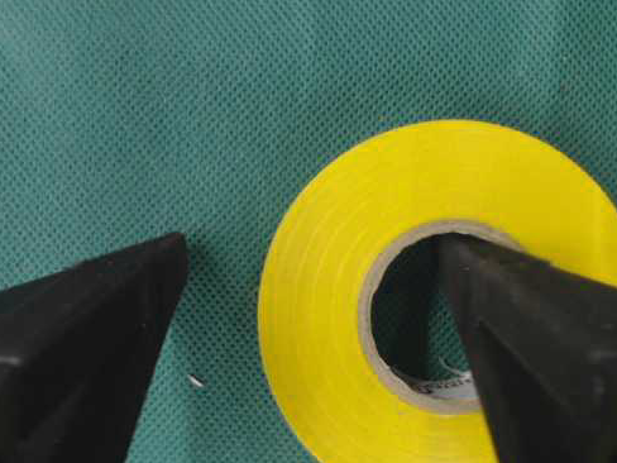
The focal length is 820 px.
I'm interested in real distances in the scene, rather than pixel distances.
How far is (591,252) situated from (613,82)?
1.63 inches

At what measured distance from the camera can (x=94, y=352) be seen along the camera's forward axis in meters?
0.109

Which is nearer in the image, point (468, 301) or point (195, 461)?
point (468, 301)

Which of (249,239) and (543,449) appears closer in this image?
(543,449)

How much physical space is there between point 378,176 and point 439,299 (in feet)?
0.111

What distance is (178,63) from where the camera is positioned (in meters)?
0.170

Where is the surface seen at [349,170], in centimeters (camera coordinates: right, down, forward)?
(0.8, -1.1, 15.3)

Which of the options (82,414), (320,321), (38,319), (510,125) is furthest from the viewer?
(510,125)

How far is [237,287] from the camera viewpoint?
171 millimetres

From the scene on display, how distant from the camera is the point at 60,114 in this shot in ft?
0.555

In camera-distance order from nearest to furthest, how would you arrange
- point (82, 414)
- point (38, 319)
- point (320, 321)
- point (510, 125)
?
point (38, 319), point (82, 414), point (320, 321), point (510, 125)

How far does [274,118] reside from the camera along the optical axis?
0.171 metres

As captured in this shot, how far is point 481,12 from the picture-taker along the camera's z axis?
0.172 metres

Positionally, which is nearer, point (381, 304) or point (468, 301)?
point (468, 301)

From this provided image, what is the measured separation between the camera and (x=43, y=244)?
0.169 metres

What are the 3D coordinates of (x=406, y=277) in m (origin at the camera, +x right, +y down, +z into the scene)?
(0.020, 0.010, 0.171)

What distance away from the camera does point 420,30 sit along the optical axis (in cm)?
17.2

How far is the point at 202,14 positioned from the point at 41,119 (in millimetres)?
40

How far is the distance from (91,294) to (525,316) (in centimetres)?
5.7

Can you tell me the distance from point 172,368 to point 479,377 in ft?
0.226

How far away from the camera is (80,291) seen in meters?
0.112

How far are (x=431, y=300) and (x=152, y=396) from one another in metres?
0.061

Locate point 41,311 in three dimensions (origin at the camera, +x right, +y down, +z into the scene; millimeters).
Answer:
(-34, 10, 104)
